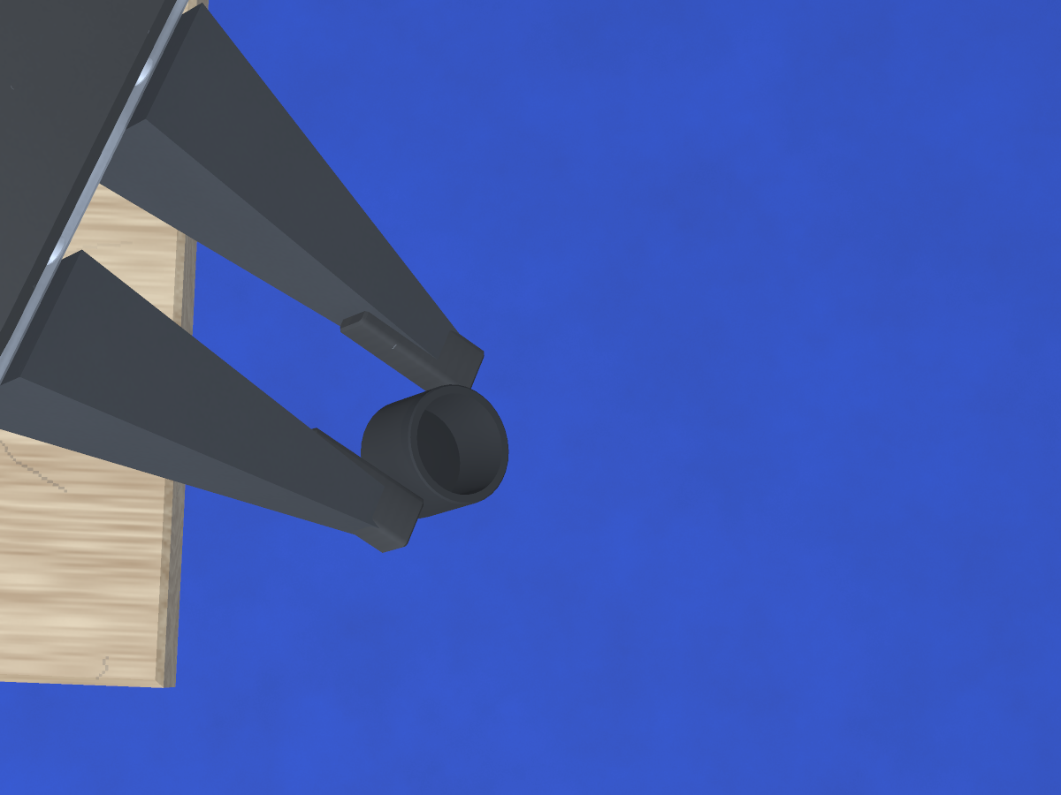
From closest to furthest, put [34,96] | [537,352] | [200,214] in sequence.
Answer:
1. [34,96]
2. [200,214]
3. [537,352]

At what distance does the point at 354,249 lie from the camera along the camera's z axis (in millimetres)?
511

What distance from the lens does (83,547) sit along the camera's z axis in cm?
81.4

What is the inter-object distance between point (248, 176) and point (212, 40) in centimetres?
2.2

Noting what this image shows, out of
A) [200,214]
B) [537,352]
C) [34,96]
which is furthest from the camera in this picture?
[537,352]

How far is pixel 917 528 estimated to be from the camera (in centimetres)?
174.8

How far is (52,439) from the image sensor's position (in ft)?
1.60

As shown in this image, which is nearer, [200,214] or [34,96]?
[34,96]

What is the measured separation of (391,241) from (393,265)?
4.101 ft

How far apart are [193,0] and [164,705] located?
3.163 ft

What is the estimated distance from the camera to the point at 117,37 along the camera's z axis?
1.555 feet

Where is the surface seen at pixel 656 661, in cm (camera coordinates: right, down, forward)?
(7.0, 14.7, 174.3)

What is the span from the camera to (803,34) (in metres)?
1.77

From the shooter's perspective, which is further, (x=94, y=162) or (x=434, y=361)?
(x=434, y=361)

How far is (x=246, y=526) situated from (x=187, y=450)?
127.3cm

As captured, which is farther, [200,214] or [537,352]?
[537,352]

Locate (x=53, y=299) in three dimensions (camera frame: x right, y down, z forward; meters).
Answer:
(-0.072, -0.015, 0.471)

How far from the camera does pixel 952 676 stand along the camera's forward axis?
1.74 metres

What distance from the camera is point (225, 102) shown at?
496 mm

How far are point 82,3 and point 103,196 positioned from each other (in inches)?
13.89

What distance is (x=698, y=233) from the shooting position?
1763mm

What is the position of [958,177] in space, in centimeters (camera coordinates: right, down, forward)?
(24.1, -12.4, 176.4)
